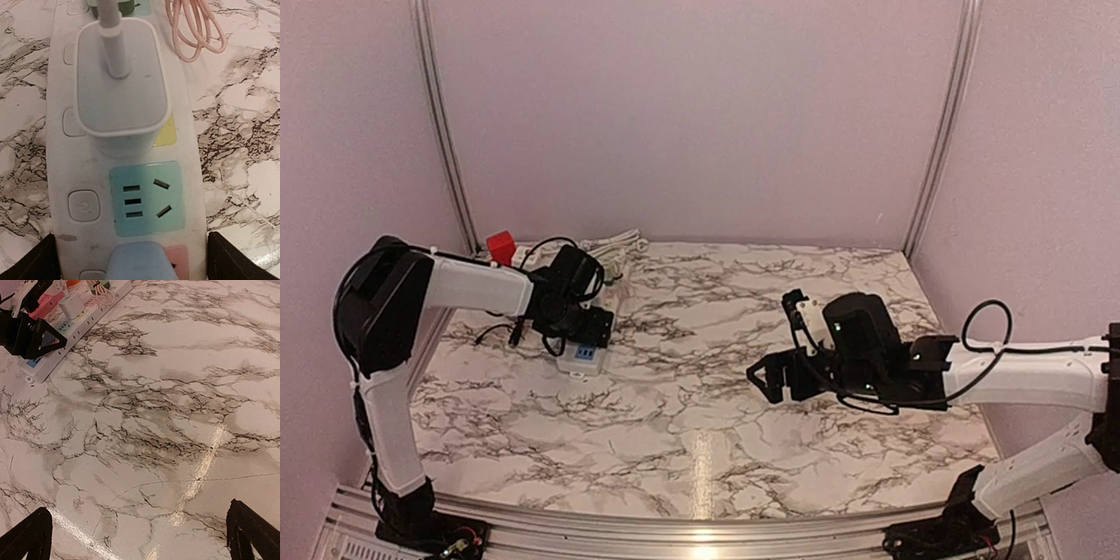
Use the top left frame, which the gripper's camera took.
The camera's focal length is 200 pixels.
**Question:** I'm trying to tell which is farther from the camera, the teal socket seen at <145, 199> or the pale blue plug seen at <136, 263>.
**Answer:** teal socket

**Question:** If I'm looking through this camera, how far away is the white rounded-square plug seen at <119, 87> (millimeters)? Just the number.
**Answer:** 61

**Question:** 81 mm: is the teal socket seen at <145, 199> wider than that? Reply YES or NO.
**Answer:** NO

